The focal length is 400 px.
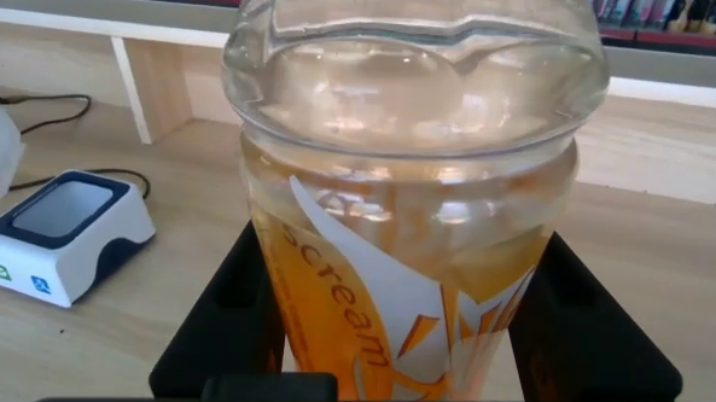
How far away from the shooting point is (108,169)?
51.0 centimetres

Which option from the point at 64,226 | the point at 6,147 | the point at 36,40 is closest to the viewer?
the point at 64,226

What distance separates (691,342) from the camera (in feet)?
1.080

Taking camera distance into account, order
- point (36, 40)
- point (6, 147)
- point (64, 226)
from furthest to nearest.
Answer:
point (36, 40), point (6, 147), point (64, 226)

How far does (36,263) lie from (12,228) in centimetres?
4.2

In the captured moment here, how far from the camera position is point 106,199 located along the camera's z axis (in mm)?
353

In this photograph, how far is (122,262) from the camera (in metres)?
0.372

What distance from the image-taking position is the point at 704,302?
0.365 m

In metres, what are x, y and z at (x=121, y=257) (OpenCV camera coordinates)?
(-0.221, 0.053, 0.370)

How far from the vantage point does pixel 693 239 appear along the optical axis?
1.441 feet

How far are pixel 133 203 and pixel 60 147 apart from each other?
29.4 centimetres

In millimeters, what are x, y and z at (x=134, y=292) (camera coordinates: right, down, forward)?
(-196, 81, 347)

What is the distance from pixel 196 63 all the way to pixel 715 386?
668mm

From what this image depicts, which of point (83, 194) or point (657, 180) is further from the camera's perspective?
point (657, 180)

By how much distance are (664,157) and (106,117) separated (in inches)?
31.28

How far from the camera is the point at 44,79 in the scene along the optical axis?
0.683 meters

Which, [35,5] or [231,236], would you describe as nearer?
[231,236]

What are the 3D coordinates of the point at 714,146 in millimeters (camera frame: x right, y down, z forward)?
(414, -63, 450)

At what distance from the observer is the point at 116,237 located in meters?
0.361

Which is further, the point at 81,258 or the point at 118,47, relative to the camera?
the point at 118,47

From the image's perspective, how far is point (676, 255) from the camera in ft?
1.366

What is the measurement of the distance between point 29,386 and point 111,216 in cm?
13.8

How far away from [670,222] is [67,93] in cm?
93.0
